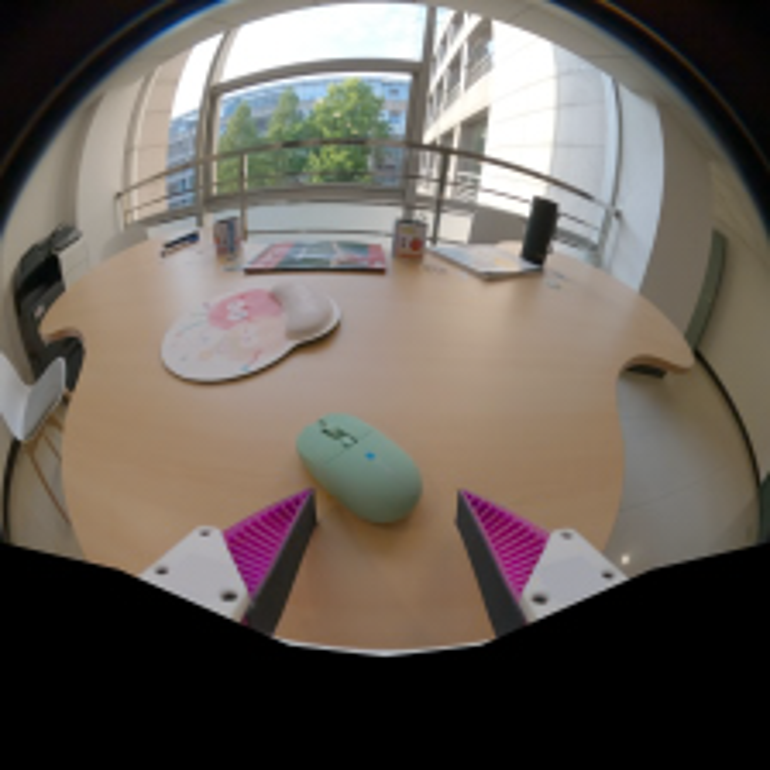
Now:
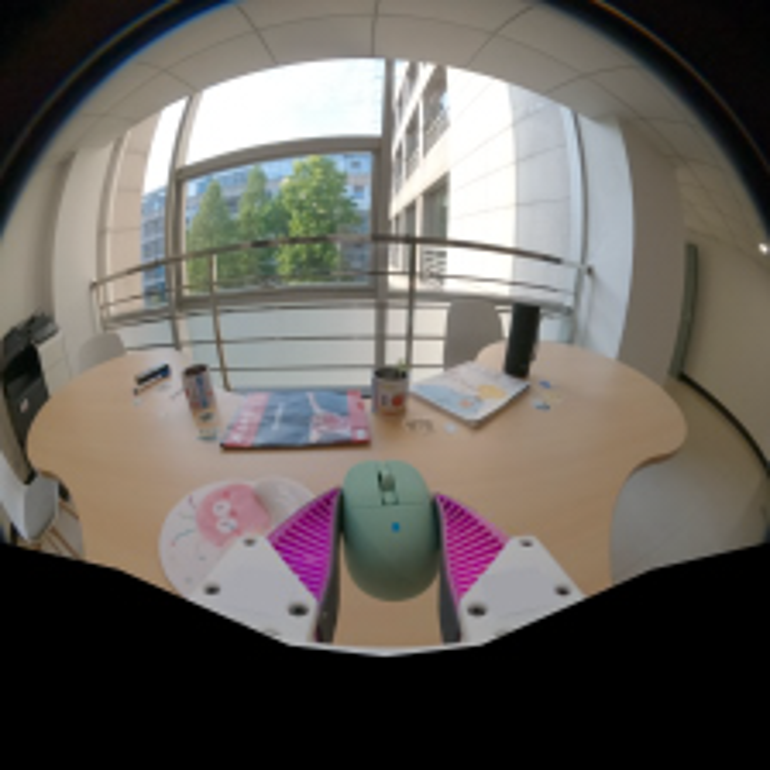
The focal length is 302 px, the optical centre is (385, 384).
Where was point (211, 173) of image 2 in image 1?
[246, 87]
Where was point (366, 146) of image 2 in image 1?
[405, 67]
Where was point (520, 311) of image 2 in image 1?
[541, 203]
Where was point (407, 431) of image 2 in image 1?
[422, 271]
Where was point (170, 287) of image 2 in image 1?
[198, 185]
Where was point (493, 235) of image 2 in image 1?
[527, 164]
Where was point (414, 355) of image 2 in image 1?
hidden
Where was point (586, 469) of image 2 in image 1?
[592, 334]
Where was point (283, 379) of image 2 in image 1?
hidden
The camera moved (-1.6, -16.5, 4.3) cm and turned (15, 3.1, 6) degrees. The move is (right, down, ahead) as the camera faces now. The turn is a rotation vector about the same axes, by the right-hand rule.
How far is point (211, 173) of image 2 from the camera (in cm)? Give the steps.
In image 1: (246, 87)
Lens distortion: too large to triangulate
Estimated depth ≈ 142.9 cm
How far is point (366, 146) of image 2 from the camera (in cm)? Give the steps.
In image 1: (405, 67)
Lens distortion: too large to triangulate
Estimated depth ≈ 145.4 cm
